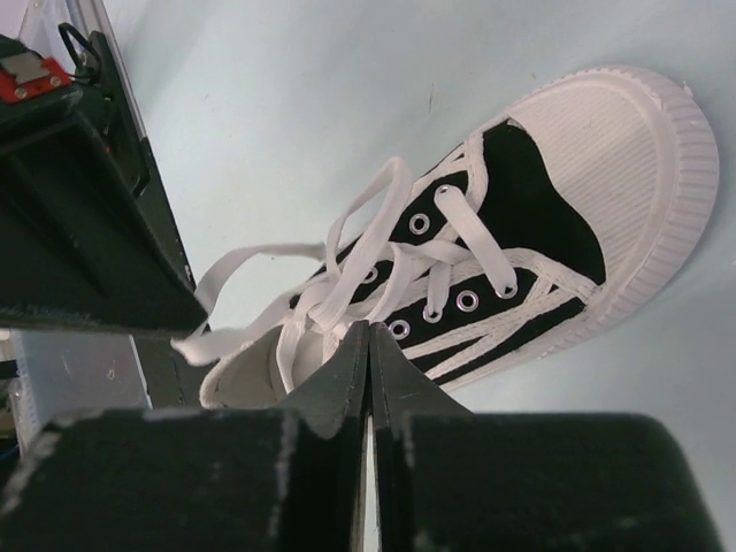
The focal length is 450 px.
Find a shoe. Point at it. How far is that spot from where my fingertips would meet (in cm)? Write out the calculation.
Where the fingertips would meet: at (369, 329), depth ≈ 14.9 cm
Shoe: at (553, 223), depth ≈ 16.7 cm
Ahead = object depth - fingertip depth = 16.7 - 14.9 = 1.8 cm
Right of the fingertips ≈ 6.8 cm
Down from the fingertips ≈ -3.7 cm
Total distance = √(ahead² + right² + down²) = √(1.8² + 6.8² + (-3.7)²) = 7.9 cm
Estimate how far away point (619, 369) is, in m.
0.189
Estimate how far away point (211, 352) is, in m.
0.164
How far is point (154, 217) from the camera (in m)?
0.423
